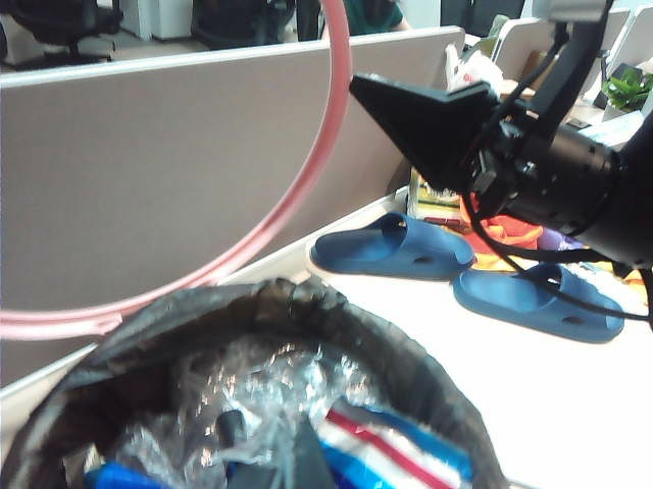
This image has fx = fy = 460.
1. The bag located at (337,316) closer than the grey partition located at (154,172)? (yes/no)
Yes
